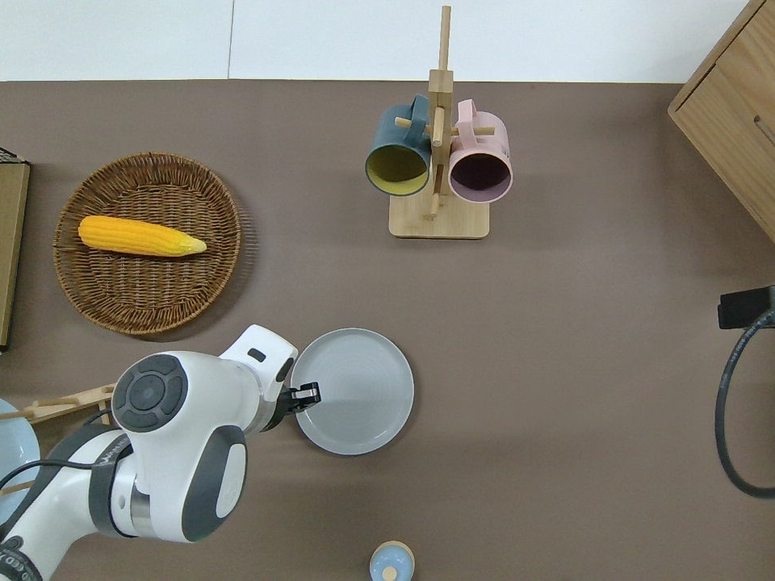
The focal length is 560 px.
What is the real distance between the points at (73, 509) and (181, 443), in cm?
12.1
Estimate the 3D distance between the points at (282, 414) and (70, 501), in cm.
23.6
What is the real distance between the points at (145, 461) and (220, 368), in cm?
10.4
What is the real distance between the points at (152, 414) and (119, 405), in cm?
3.4
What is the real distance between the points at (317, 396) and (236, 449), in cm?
20.4
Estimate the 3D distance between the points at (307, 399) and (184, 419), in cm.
26.6
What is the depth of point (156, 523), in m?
0.501
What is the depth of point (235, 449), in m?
0.547
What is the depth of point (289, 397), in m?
0.711
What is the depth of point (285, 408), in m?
0.700
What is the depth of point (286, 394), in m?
0.705
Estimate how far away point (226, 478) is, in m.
0.534
